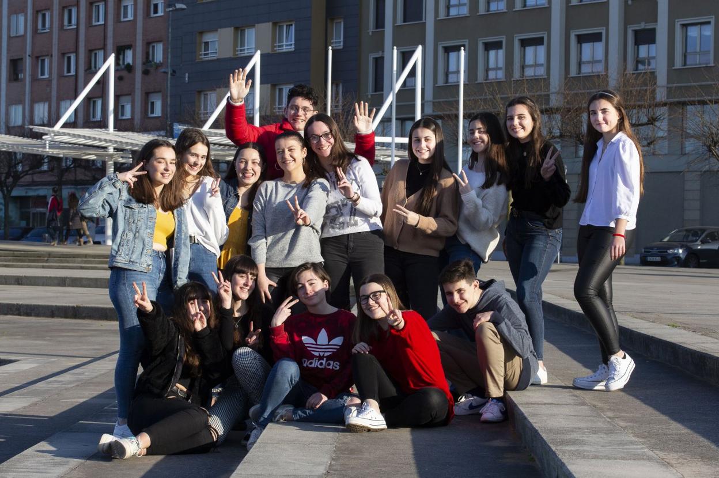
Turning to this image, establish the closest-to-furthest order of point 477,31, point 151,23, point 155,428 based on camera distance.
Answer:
1. point 155,428
2. point 477,31
3. point 151,23

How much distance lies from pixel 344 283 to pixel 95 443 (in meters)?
1.85

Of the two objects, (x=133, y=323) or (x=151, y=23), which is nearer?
(x=133, y=323)

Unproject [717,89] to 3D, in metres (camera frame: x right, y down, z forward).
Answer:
(12.98, -5.42, 36.53)

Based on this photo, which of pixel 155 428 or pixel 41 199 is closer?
pixel 155 428

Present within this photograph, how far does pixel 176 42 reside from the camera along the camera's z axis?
182ft

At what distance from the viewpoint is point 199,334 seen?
19.9 ft

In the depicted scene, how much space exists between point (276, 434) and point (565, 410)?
1.55m

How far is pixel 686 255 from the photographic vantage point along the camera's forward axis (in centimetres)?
3422

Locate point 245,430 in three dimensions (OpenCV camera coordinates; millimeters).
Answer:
(-725, 1220, 6418)

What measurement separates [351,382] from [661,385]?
2132 millimetres

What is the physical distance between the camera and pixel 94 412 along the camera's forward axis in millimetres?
6988

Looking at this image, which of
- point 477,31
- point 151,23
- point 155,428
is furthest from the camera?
point 151,23

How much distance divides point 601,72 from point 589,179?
34756mm

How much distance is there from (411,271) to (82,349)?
18.5ft

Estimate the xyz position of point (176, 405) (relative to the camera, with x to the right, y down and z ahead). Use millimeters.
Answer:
(-1049, 953, 5777)

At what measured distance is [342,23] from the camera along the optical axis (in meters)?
49.3

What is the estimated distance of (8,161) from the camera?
54844mm

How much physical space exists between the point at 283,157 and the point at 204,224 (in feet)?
2.14

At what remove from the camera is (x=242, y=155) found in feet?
22.1

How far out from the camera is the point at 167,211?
6.20m

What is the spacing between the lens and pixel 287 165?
21.2 feet

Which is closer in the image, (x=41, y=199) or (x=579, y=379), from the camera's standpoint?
(x=579, y=379)
